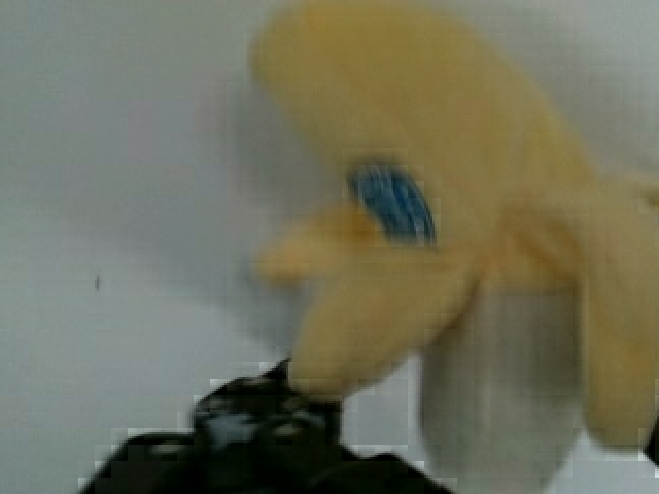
> how far away is pixel 342,379 from the camera in this shot
(in cm)
Approx. 14.6 cm.
> Quick check: how far is pixel 342,379 from pixel 324,425? (in cm)
Approx. 3.7 cm.
> which one is more distant pixel 324,425 or pixel 563,340
Pixel 563,340.
> Verify: pixel 276,457 has smaller depth from the camera than pixel 489,462. Reply YES or NO.
YES.
> Could you tell me how far apart pixel 563,340 and pixel 276,457 really are? (in cm)
Approx. 8.3 cm.
> How far does the camera sit from pixel 482,330? (in cm)
Approx. 15.0 cm.
> How far into the scene is pixel 561,422, counting from the camera? (in cm)
Approx. 15.5 cm.
> Say how far pixel 482,330 is from pixel 489,462. (in cm)
Approx. 3.4 cm.
